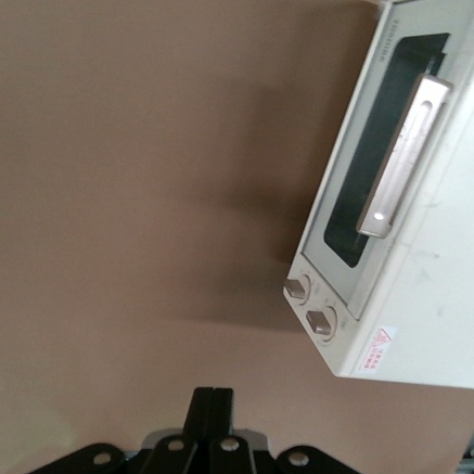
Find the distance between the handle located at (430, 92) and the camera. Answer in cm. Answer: Roughly 32 cm.
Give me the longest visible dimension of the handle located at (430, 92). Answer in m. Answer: Roughly 0.13 m.
